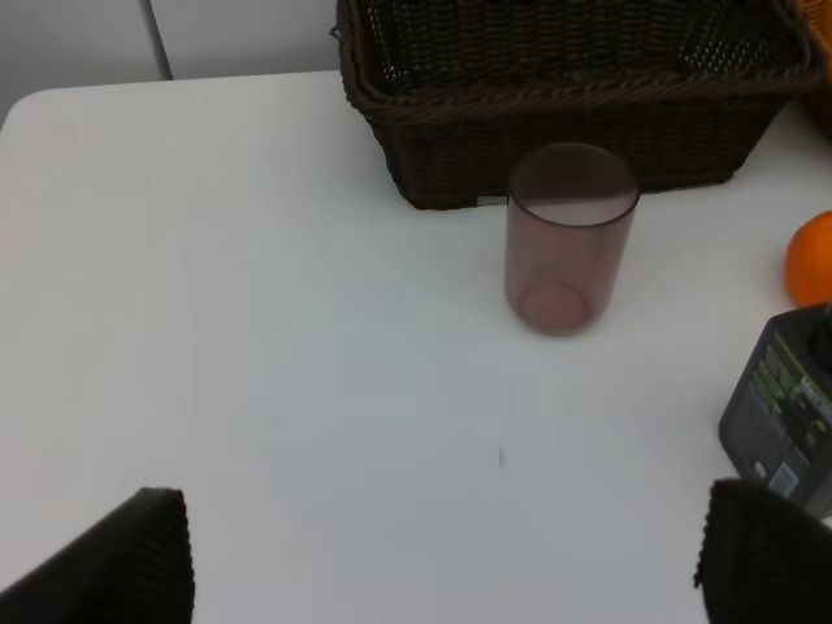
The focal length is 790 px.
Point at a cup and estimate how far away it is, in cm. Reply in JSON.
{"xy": [570, 241], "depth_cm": 40.8}
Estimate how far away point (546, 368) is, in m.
0.466
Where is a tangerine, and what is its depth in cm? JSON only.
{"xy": [811, 256], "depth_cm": 47.2}
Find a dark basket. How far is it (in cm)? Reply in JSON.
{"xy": [572, 92], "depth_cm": 47.1}
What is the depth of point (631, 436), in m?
0.435
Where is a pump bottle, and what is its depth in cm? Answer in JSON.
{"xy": [785, 424], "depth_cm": 36.4}
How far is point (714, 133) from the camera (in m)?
0.514
